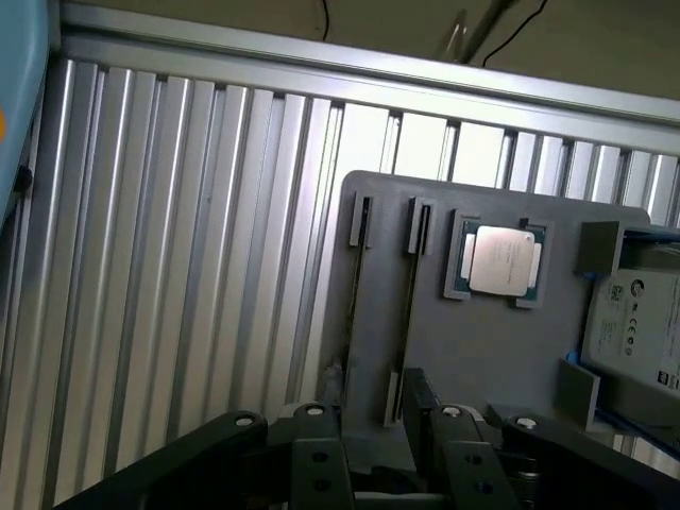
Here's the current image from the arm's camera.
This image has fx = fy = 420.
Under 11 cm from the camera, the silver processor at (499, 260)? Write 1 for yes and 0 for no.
0

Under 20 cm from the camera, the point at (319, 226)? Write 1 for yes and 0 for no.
0

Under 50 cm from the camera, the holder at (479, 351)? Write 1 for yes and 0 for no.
1

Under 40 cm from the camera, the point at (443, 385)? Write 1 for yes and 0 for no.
1

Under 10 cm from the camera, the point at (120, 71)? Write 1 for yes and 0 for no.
0

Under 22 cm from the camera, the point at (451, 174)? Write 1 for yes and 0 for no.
0

